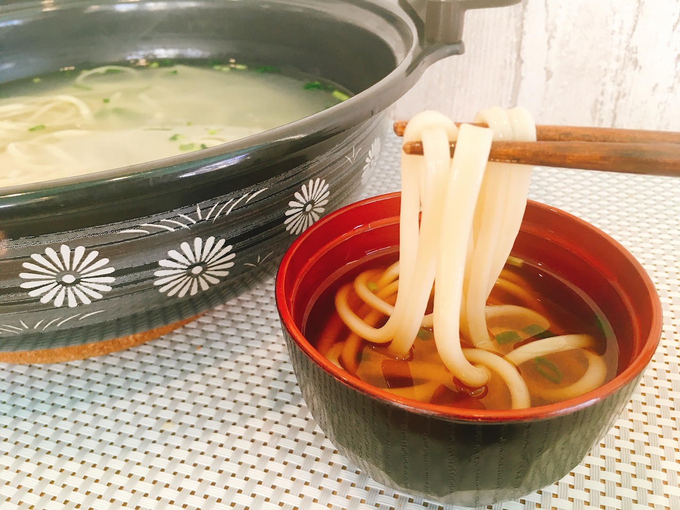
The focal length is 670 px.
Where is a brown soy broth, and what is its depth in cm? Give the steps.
Location: (423, 351)
Opposite edges: (306, 334), (613, 340)
Size in the image = sqrt((613 - 306)**2 + (340 - 334)**2) = 307 px
Real size ~ 10.1 cm
Depth = focal length * real size / size in the image = 670 * 10.1 / 307 = 22.0 cm
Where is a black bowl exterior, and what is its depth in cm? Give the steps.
Location: (449, 442)
Opposite edges: (316, 420), (583, 458)
Size in the image = sqrt((583 - 316)**2 + (458 - 420)**2) = 270 px
Real size ~ 6.9 cm
Depth = focal length * real size / size in the image = 670 * 6.9 / 270 = 17.1 cm
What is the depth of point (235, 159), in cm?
19.2
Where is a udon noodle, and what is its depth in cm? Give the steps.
Location: (458, 275)
Opposite edges: (447, 118), (459, 390)
Size in the image = sqrt((459 - 447)**2 + (390 - 118)**2) = 272 px
Real size ~ 8.6 cm
Depth = focal length * real size / size in the image = 670 * 8.6 / 272 = 21.2 cm
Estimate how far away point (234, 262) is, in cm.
22.8
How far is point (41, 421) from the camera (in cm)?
23.1
